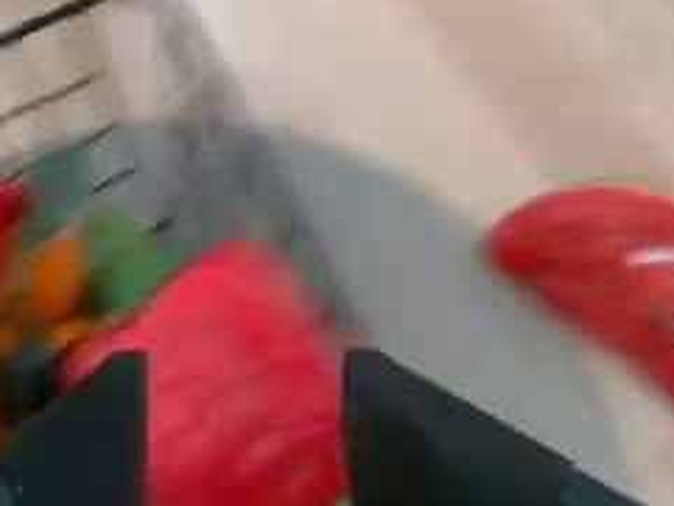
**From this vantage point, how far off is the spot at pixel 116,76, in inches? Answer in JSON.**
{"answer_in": 17.9}

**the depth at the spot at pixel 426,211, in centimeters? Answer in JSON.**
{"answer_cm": 41.2}

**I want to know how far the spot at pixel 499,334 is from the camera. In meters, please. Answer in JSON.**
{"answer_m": 0.385}

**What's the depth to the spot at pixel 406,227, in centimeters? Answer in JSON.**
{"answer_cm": 40.9}

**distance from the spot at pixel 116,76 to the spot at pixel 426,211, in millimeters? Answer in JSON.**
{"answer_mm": 175}

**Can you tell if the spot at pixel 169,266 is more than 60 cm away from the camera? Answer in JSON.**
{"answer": false}

